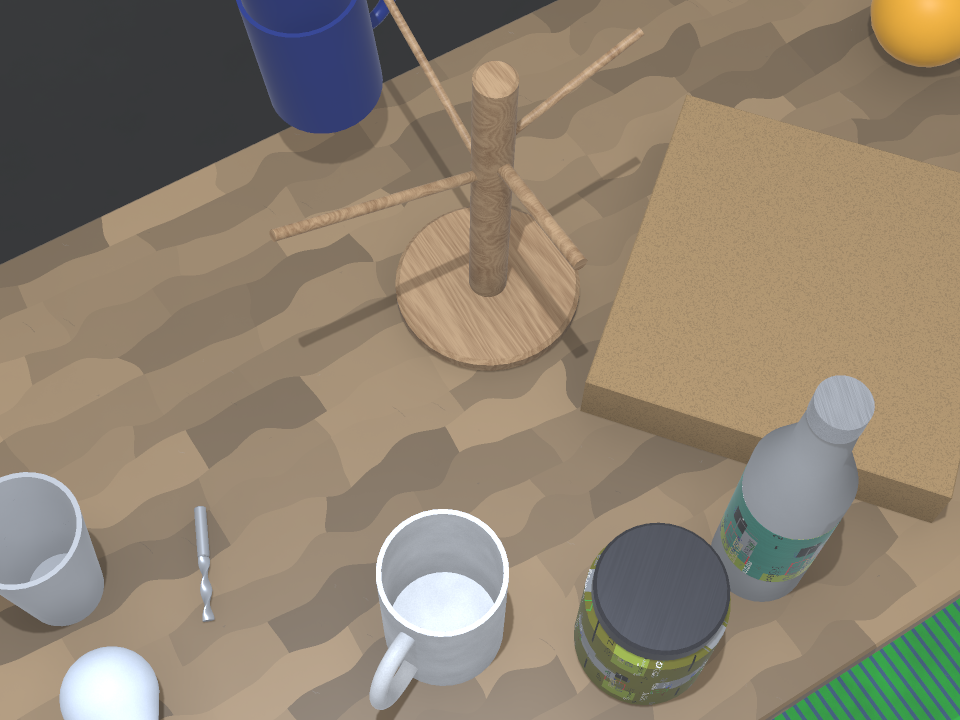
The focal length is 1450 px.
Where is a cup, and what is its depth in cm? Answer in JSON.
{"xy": [42, 546], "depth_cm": 89.7}
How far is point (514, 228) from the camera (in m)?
1.013
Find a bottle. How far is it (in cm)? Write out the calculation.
Pixel: (794, 493)
Opposite edges: (751, 457), (842, 517)
Apparent size = sqrt((842 - 751)**2 + (517 - 457)**2) = 109 px
Actual size ~ 5.8 cm
Depth = focal length * actual size / apparent size = 1450 * 5.8 / 109 = 77.2 cm
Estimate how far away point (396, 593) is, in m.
0.894
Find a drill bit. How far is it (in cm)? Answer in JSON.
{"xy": [203, 560], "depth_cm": 91.0}
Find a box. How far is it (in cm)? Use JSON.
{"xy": [791, 300], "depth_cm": 95.4}
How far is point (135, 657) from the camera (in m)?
0.845
